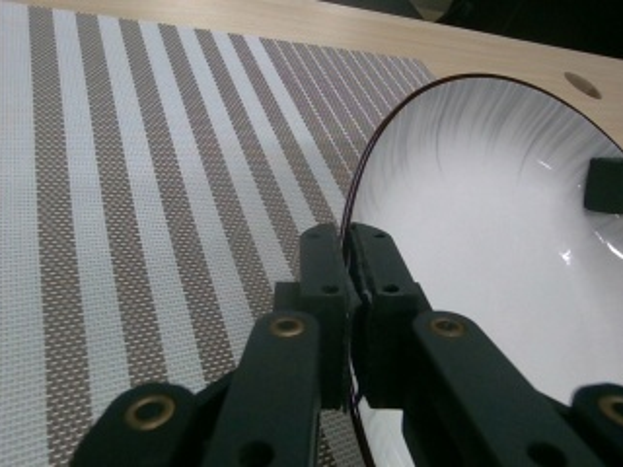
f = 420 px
Prompt: Distance of the spot at pixel (585,314) from camera < 0.1 metres? Return a boolean.
Response: false

Prompt: Find the depth of the spot at pixel (0,298).
Response: roughly 0.133 metres

Prompt: i need the depth for the spot at pixel (421,323)
Response: roughly 0.072 metres

Prompt: Can you tell if the spot at pixel (135,345) is more than 0.3 metres away from the camera? Return a boolean.
Response: false

Prompt: Assess if the spot at pixel (372,312) is at a larger distance from the camera than the spot at pixel (501,189). Return a boolean.
Response: false

